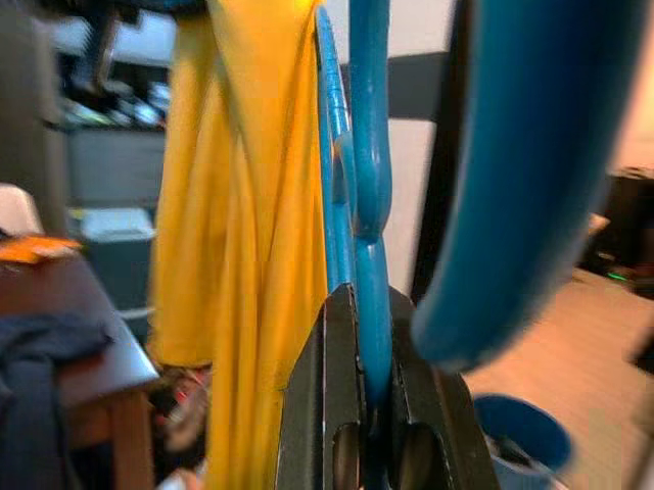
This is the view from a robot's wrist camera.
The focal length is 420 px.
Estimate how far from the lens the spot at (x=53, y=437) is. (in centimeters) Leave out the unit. 40.1
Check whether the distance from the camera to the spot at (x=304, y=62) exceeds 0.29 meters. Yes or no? No.
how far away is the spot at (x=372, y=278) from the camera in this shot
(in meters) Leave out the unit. 0.074
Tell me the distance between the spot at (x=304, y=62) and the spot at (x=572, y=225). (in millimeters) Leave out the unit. 130
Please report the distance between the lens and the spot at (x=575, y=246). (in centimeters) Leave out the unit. 5.1
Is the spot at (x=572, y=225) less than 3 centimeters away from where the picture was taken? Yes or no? No.
